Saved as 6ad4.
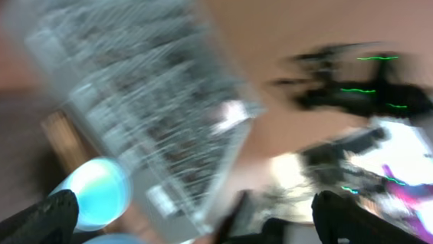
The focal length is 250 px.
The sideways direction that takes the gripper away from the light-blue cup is right.
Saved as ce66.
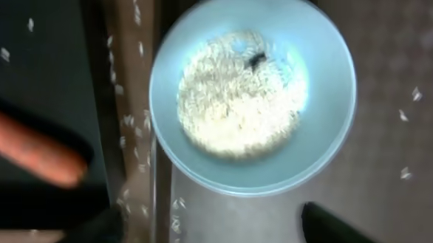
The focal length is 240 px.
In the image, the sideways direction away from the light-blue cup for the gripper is left.
